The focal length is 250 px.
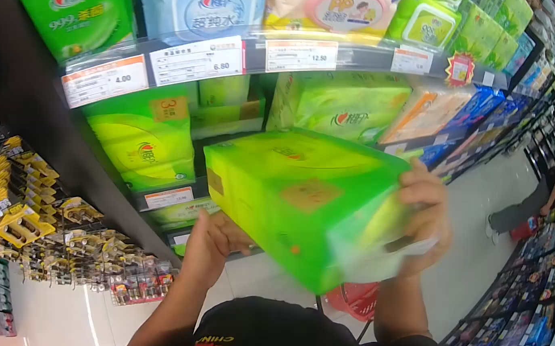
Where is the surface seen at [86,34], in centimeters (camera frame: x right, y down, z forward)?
(-16.1, -12.2, 14.3)

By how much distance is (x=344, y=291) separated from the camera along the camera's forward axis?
3.717 feet

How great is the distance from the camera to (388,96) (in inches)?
17.27

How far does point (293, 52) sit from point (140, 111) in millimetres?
192

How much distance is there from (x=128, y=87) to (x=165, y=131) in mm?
115

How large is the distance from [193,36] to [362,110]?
350mm

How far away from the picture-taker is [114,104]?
0.228 metres

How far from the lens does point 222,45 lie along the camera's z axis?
0.223m

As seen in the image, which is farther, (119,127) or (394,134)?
(394,134)

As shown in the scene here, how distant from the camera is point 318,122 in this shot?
1.458ft

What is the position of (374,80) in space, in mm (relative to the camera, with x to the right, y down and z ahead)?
(182, -170, 414)

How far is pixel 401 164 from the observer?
26.7 centimetres

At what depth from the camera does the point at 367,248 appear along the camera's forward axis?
20.6 centimetres

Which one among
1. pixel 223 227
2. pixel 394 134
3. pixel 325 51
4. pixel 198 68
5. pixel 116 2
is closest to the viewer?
pixel 116 2

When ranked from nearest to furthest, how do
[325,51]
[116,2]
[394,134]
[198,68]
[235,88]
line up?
[116,2] < [198,68] < [325,51] < [235,88] < [394,134]

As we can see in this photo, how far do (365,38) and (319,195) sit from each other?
0.225 metres

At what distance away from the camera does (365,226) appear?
0.663 ft

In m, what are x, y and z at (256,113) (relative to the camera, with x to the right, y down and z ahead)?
(-0.042, -0.123, 0.500)

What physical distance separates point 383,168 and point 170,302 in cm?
34.3

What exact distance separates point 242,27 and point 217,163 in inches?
6.88

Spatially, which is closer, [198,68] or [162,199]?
[198,68]

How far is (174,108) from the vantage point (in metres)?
0.283

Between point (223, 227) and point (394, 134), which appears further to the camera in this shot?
point (394, 134)
